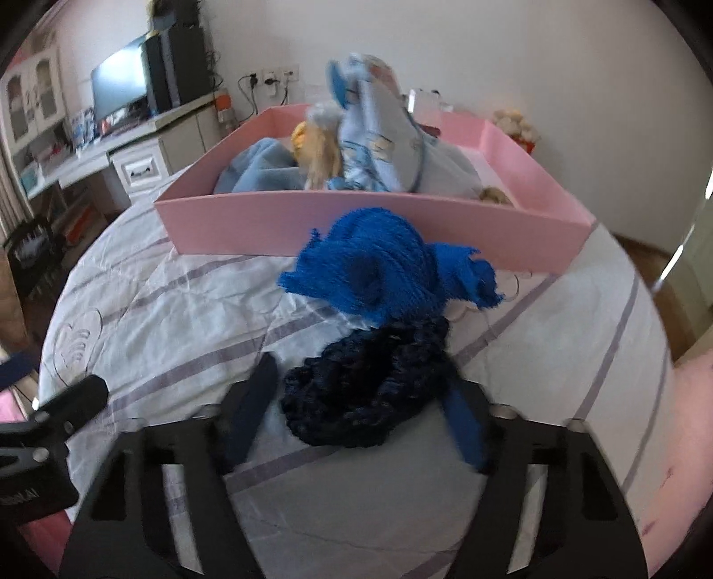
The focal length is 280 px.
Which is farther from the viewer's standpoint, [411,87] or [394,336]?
[411,87]

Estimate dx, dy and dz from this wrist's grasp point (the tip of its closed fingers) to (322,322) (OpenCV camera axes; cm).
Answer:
(-1.6, -1.9, 0.4)

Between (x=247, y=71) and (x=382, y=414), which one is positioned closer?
(x=382, y=414)

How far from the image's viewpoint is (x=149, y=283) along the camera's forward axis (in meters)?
0.151

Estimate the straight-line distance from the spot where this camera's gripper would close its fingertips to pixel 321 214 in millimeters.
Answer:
76

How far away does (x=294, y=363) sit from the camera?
11.8cm

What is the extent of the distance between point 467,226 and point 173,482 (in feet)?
0.603

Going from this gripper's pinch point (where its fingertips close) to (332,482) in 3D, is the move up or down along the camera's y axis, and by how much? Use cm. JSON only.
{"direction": "down", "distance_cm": 3.5}

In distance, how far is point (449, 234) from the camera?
0.445 ft

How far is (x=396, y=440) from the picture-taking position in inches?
3.65

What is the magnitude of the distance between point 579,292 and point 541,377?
3.21 inches

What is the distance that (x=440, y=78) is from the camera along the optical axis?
0.907m

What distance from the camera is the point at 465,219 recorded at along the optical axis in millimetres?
128

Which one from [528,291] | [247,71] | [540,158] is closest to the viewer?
[528,291]

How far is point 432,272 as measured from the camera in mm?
106

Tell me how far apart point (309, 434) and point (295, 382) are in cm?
2.0

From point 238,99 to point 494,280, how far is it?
1.425 meters

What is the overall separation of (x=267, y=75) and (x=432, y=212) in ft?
4.286

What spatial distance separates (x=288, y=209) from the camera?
0.136m

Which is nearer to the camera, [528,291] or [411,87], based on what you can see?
[528,291]

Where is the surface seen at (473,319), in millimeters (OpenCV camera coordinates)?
(61, 17, 131)

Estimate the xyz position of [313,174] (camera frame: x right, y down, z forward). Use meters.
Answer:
(-0.026, -0.073, 0.167)

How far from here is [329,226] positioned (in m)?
0.141

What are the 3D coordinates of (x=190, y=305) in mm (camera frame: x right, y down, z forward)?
(-94, 11, 140)

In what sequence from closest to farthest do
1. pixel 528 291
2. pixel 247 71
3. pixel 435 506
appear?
pixel 435 506
pixel 528 291
pixel 247 71

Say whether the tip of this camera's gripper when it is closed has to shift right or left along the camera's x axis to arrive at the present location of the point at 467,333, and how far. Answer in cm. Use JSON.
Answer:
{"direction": "right", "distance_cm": 5.5}

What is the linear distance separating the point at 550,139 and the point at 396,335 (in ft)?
5.154
